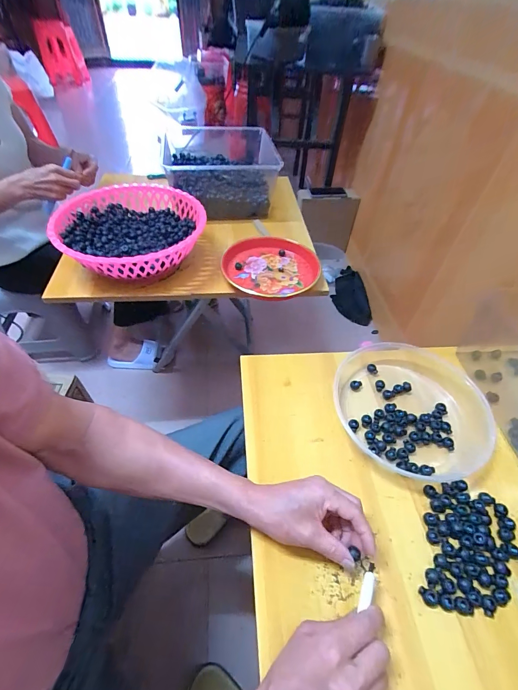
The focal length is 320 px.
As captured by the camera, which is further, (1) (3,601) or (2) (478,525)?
(2) (478,525)

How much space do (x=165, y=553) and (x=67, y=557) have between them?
20.89 inches

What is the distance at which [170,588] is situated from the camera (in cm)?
74.8

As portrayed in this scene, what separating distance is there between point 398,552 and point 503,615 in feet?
0.382

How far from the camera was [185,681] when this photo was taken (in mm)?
638

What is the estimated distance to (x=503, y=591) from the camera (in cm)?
36.2

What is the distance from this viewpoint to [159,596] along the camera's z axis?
736 millimetres

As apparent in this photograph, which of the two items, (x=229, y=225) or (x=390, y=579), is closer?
(x=390, y=579)

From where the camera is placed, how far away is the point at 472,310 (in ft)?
3.889

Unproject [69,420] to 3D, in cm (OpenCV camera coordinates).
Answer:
(-20.5, 8.2, 34.9)

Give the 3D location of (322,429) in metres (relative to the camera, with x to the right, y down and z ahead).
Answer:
(0.096, 0.128, 0.485)

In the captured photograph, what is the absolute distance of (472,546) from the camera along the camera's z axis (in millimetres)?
388

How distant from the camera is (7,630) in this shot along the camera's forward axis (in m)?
0.262

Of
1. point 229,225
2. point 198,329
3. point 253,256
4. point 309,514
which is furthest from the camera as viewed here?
point 198,329

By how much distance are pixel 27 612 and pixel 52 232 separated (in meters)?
0.589

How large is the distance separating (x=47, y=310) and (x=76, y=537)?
0.931 metres

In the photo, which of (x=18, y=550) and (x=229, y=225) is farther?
(x=229, y=225)

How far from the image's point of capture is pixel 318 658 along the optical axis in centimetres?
27.4

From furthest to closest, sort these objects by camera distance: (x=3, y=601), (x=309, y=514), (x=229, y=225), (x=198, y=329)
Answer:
(x=198, y=329)
(x=229, y=225)
(x=309, y=514)
(x=3, y=601)

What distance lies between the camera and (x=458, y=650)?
33.5 centimetres

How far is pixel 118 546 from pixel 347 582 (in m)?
0.330

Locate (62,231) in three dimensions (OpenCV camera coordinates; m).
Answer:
(-0.401, -0.232, 0.656)

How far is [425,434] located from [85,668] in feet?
1.715
